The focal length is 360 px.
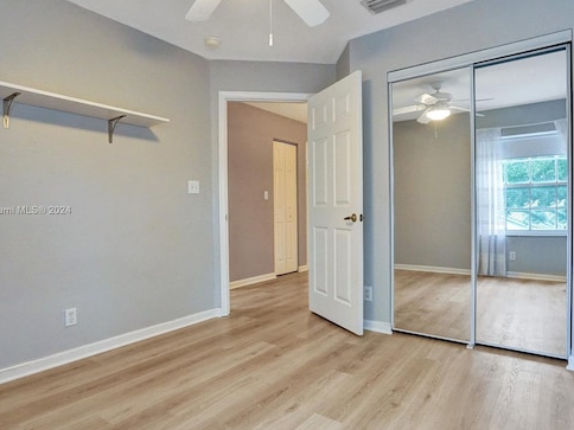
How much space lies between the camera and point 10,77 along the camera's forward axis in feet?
7.13

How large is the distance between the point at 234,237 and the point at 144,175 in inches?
77.3

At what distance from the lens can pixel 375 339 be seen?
107 inches

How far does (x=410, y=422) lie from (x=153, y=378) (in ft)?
4.79

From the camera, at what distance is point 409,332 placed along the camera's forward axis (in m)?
2.80

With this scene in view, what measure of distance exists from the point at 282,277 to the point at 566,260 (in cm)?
361

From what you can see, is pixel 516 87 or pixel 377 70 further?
pixel 377 70

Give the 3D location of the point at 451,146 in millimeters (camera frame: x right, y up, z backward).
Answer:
(1276, 534, -2721)

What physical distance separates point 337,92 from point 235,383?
228cm

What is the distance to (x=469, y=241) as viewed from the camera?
2.63 metres

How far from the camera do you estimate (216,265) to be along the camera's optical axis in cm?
340

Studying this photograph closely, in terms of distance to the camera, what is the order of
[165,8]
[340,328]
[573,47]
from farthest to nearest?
[340,328] → [165,8] → [573,47]

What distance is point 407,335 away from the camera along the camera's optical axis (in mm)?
2775

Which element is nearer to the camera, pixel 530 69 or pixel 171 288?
pixel 530 69

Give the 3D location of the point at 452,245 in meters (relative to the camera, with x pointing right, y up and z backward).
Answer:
(1.31, -0.24, -2.78)

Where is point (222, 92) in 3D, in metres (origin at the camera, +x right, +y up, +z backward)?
(-0.60, 1.15, -3.37)

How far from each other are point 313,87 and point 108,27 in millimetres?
1766

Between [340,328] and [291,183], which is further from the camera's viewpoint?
[291,183]

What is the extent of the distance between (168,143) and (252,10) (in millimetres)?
1251

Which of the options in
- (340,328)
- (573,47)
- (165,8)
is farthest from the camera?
(340,328)

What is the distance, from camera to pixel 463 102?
8.50ft

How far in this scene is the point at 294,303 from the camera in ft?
12.4

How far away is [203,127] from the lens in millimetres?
3306
